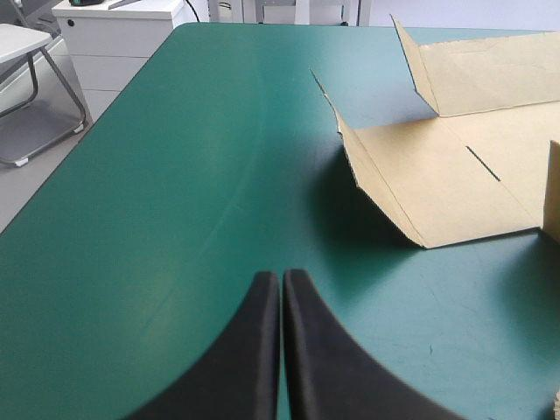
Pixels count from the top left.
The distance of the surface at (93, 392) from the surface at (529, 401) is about 26.7 centimeters.
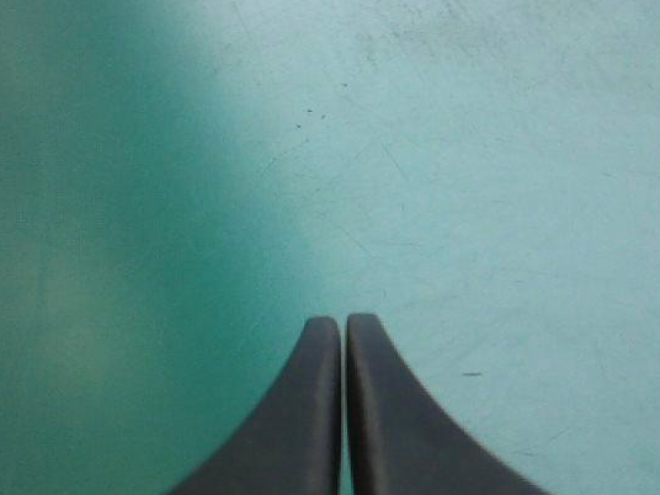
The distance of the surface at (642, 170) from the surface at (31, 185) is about 36.2 centimeters.
